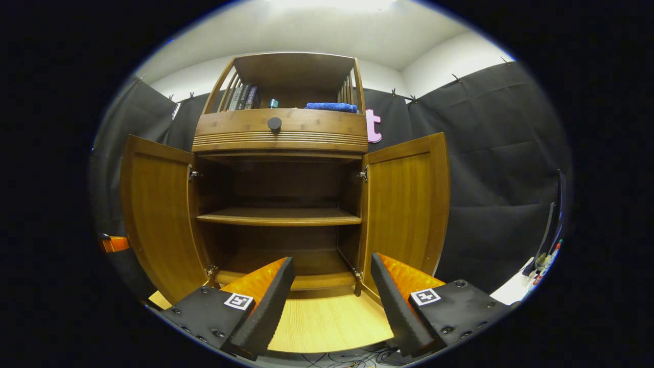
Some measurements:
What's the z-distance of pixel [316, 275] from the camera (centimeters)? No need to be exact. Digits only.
59
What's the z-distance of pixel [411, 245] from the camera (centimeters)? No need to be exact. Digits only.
31
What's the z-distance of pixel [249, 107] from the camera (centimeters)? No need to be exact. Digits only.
60
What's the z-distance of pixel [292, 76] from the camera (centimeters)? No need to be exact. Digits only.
69
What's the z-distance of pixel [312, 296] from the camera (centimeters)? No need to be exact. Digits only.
54
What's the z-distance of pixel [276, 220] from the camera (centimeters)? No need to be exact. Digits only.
50
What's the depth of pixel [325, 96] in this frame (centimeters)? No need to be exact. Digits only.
89
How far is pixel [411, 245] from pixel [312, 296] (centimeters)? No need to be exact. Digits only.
50
